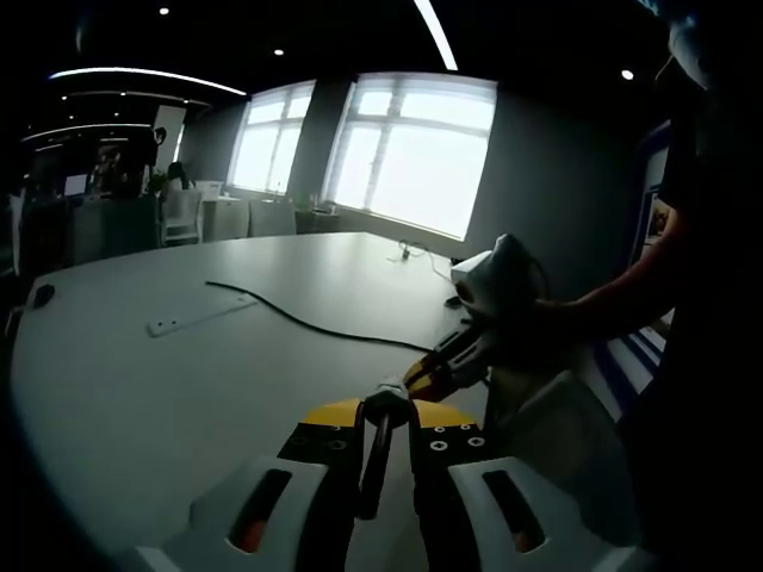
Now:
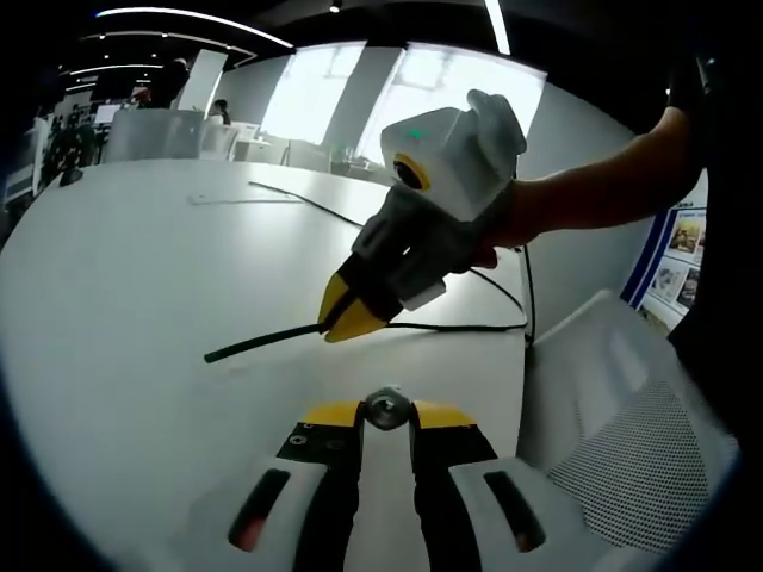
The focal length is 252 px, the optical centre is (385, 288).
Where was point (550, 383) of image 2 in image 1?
hidden
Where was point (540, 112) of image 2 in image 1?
[496, 125]
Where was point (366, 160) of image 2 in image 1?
[332, 204]
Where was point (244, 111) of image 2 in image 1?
[208, 167]
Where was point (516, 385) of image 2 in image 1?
hidden
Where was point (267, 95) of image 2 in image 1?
[228, 147]
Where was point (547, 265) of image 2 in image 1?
hidden
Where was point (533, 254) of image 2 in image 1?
hidden
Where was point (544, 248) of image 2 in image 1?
hidden
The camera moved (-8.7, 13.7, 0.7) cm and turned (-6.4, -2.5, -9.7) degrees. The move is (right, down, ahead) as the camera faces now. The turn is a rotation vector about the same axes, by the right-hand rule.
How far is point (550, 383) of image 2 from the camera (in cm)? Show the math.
Same point in image 1: hidden, so can't triangulate
Estimated depth ≈ 28.2 cm
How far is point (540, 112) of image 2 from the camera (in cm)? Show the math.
Same point in image 1: (496, 125)
Lens distortion: too large to triangulate
Estimated depth ≈ 166.6 cm
